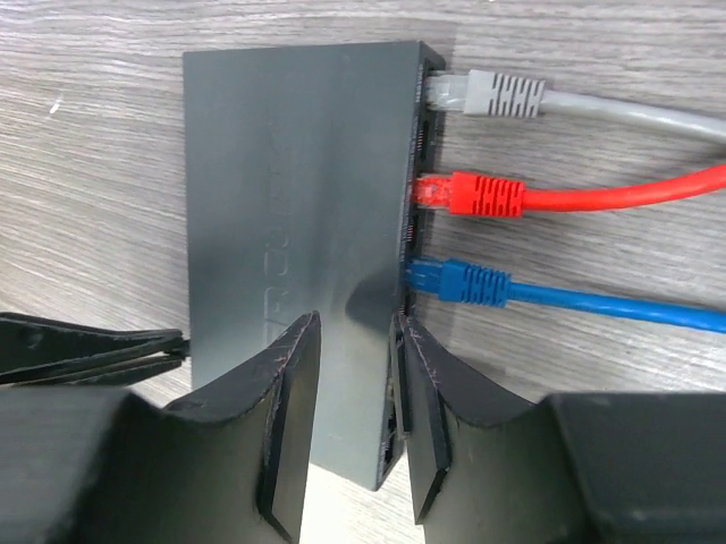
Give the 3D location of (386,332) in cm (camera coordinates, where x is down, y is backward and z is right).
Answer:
(2.1, -15.0, 0.7)

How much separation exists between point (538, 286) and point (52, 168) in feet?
0.944

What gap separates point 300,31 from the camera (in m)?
0.174

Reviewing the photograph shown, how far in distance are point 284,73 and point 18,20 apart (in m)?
0.222

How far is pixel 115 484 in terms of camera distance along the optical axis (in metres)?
0.036

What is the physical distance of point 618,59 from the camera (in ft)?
0.420

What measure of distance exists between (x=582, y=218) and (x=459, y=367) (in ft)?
0.251

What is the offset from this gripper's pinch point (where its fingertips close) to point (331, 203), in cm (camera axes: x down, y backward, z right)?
(-4.1, -0.1, -0.8)

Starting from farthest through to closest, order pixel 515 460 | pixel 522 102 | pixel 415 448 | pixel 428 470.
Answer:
pixel 522 102 → pixel 415 448 → pixel 428 470 → pixel 515 460

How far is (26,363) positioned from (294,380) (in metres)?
0.113

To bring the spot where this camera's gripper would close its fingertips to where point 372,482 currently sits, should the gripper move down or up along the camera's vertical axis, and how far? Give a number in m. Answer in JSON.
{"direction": "down", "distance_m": 0.062}

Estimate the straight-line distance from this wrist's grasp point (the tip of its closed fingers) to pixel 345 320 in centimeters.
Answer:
0.8

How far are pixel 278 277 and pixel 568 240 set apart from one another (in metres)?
0.102

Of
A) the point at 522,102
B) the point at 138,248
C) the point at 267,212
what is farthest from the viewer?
the point at 138,248

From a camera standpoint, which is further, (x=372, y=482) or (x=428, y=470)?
(x=372, y=482)

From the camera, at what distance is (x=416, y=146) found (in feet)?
0.451

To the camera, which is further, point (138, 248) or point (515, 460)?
point (138, 248)

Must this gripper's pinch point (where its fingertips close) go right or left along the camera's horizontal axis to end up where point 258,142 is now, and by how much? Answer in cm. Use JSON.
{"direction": "left", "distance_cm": 3.5}

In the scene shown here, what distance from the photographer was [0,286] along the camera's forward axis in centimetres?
33.2

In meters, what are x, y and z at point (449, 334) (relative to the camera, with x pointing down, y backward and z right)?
(0.024, -0.169, 0.032)

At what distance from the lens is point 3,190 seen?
304mm

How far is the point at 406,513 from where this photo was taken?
0.195m

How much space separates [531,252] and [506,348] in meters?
0.036

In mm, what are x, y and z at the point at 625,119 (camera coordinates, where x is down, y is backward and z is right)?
(-45, -129, 77)

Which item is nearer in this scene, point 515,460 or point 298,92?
point 515,460

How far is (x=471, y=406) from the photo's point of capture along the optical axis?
72 mm

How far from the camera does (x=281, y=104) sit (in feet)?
0.496
